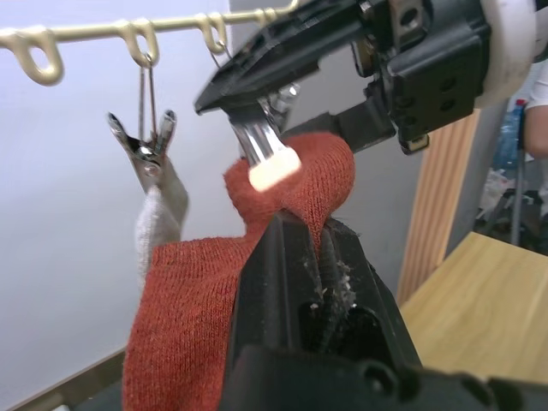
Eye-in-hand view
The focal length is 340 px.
Prompt: Compared with the clip near (265, 158), is the rust-red sock near (291, 185) farther from the camera? (Y/N)
Response: N.

Prompt: For the log: distance between the rust-red sock near (291, 185) and the clip near (265, 158)? Round it. Write numbers in words.
Response: Three centimetres.

Prompt: does the surface at (206, 373) exceed 5 centimetres in distance from the camera
(Y/N)
Response: Y.

Prompt: How far into the scene is the surface at (387, 132), counting from the camera? Round it. Write numbers in words.
Response: Sixteen centimetres.

Prompt: Tell me the distance from the camera to the surface at (158, 289). Round it. Write numbers in words.
Response: Nine centimetres.

Prompt: How do the surface at (151, 384) and the surface at (274, 193) compare, which is closer to the camera?
Response: The surface at (151, 384).

Prompt: Is the surface at (241, 74) farther from the camera than the surface at (187, 358), or is it the other way around?
Response: The surface at (241, 74).

Prompt: In the actual world, the surface at (241, 74) is how far from the surface at (387, 132)? Round it. Write numbers in words.
Response: Eight centimetres.

